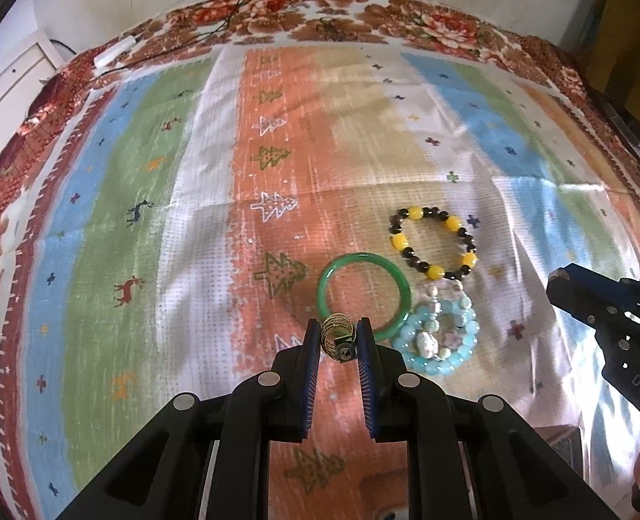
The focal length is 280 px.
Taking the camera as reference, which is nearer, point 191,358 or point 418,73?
point 191,358

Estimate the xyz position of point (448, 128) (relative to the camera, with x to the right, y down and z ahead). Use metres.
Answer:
(0.171, -0.179, 0.314)

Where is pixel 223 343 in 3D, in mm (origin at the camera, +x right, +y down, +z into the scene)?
(-70, 60, 184)

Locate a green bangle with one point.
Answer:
(363,296)

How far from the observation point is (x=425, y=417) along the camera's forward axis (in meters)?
0.059

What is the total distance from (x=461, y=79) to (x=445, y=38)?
11.00 inches

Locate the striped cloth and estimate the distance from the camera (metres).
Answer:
(153, 234), 0.223 metres

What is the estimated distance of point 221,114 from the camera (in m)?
0.314

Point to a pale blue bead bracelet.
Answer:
[439,338]

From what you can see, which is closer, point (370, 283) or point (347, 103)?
point (370, 283)

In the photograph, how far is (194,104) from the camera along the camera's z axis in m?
0.327

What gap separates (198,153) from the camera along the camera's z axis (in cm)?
27.9

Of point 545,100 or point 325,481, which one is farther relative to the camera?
point 545,100

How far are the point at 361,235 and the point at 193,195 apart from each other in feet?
0.550

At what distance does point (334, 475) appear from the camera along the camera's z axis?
0.472 feet

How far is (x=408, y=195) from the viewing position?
25.3cm

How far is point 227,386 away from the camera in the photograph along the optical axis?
16.9 centimetres

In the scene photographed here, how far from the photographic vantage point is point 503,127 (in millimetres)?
337

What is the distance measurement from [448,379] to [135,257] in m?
0.282

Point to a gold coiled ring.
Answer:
(335, 338)

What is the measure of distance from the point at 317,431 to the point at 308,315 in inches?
3.31
